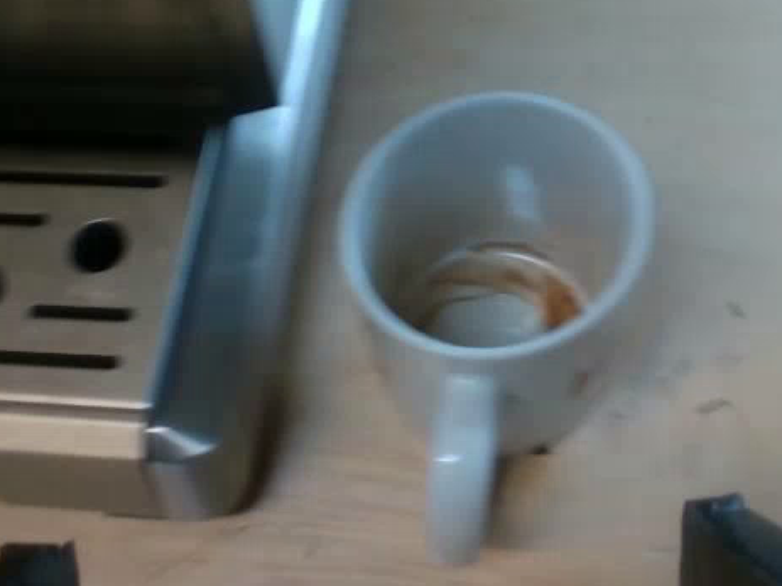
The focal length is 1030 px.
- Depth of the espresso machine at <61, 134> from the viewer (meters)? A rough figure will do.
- 0.36 m.
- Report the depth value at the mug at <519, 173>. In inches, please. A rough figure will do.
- 13 in.
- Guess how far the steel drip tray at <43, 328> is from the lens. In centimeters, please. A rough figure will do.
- 33 cm.
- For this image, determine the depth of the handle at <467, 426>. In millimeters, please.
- 276 mm.
